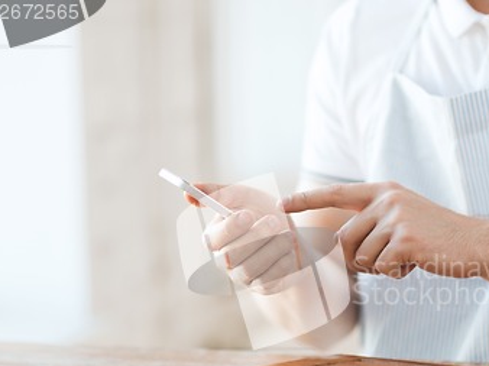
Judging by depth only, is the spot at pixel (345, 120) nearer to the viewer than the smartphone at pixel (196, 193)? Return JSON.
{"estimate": false}

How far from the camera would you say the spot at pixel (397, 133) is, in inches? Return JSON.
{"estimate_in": 71.1}

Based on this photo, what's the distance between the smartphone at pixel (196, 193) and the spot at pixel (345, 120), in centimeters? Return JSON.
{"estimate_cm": 37.5}

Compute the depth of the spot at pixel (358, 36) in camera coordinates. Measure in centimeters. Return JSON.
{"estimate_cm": 185.4}

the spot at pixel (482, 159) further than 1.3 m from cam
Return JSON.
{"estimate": true}

